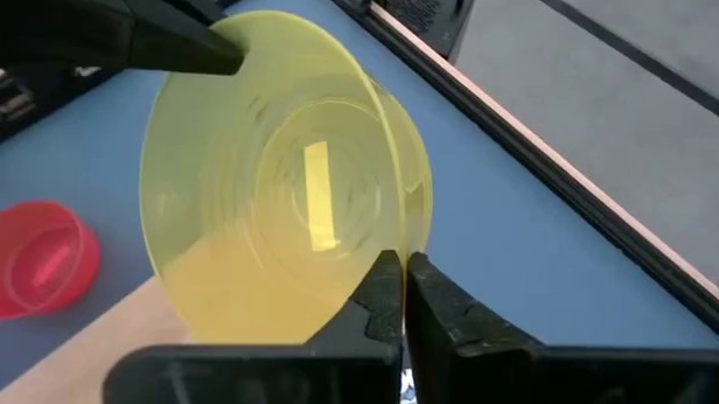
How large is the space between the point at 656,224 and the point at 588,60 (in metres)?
0.736

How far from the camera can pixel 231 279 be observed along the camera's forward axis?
0.165m

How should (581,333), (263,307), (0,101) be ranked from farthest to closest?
(0,101), (581,333), (263,307)

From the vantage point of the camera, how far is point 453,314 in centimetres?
6.8

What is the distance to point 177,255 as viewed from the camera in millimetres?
160

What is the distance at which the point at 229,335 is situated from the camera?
151 millimetres

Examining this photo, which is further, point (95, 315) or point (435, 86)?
point (435, 86)

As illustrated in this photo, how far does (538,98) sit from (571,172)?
122.2cm

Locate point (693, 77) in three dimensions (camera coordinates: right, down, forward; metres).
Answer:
(1.374, -0.511, 1.512)

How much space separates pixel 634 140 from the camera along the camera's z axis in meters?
1.411

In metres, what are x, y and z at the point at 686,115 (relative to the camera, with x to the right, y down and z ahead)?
(1.287, -0.342, 1.445)

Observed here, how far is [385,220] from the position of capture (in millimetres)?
152

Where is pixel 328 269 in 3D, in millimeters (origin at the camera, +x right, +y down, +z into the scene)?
(-13, 29, 163)

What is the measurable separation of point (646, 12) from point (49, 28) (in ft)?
7.251

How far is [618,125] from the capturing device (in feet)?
4.725

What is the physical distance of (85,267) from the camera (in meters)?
0.390

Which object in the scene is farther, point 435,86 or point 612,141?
point 612,141

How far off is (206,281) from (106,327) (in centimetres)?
27.4

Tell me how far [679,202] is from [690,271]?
1215mm

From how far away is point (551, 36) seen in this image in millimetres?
1614

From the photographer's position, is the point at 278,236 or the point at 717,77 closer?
the point at 278,236

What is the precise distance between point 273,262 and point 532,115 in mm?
1528

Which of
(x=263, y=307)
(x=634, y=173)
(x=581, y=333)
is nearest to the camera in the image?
(x=263, y=307)
